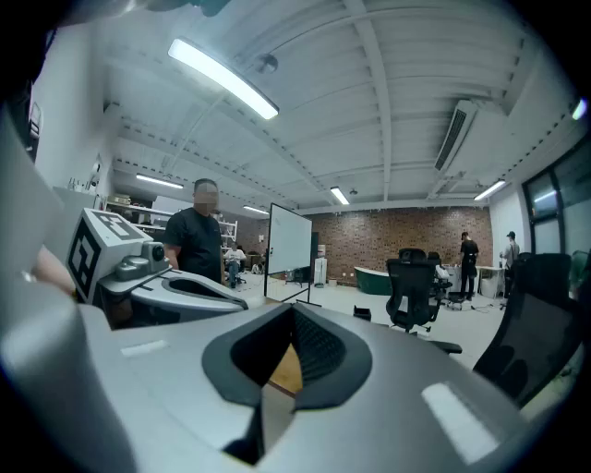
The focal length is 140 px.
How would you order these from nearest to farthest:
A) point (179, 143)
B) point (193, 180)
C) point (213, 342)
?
point (213, 342), point (179, 143), point (193, 180)

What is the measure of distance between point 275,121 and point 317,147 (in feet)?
2.937

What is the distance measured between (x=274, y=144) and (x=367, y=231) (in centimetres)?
361.4

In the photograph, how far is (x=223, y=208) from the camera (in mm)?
4798

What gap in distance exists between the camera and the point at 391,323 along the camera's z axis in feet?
5.924

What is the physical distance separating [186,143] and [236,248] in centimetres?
317.4

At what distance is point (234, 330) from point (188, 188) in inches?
205.51

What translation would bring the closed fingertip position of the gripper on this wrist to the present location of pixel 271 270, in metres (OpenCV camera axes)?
(-0.291, 0.402, 1.616)

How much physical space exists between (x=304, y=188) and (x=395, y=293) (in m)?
3.528

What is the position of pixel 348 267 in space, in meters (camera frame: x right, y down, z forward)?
(1.716, 1.064, 4.259)

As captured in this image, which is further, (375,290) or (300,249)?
(375,290)

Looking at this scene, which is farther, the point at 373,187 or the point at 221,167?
the point at 373,187

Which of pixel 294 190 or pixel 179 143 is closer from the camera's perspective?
pixel 179 143

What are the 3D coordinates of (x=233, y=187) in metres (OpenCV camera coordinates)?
(-1.963, -1.469, 4.061)

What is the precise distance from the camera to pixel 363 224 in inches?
166.24

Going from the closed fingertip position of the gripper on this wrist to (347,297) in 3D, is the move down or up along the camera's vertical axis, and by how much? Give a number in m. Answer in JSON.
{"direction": "down", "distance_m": 1.533}

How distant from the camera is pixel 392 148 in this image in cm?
197.5

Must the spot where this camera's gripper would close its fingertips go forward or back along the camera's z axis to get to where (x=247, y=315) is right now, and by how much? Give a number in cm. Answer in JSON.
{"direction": "back", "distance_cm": 2.5}

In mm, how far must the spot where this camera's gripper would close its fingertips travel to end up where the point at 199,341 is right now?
70

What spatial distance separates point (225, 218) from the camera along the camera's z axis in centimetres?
505.6

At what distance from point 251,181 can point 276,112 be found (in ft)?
8.680

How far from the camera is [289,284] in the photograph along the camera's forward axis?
4.309m

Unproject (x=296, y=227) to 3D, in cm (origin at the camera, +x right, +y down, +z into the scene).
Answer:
(2.5, -11.0, 224.7)

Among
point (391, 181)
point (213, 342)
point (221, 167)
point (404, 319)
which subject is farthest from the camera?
point (391, 181)

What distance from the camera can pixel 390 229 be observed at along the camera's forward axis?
3.802 m

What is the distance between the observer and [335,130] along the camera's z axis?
182.9cm

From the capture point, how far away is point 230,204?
4.982 m
